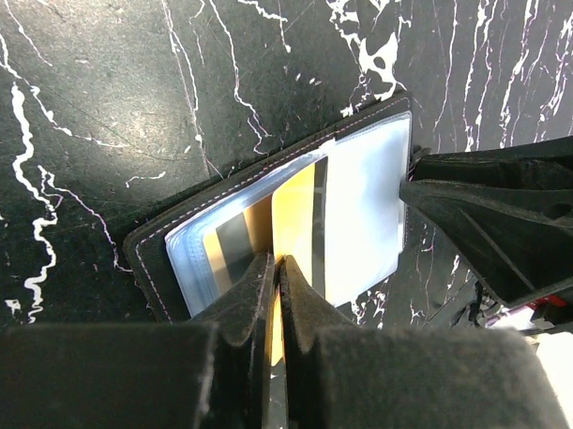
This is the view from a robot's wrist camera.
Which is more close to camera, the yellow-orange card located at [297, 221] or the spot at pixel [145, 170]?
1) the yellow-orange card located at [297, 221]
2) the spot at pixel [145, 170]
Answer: 2) the spot at pixel [145, 170]
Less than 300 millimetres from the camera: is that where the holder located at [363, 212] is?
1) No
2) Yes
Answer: 2) Yes
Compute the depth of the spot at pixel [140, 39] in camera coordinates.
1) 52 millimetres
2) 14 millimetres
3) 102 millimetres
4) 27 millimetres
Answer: 3) 102 millimetres
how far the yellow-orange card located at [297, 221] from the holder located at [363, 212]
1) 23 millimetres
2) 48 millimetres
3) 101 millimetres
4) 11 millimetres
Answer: 2) 48 millimetres
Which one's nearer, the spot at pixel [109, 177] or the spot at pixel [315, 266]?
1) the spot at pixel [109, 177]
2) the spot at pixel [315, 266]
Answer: 1) the spot at pixel [109, 177]
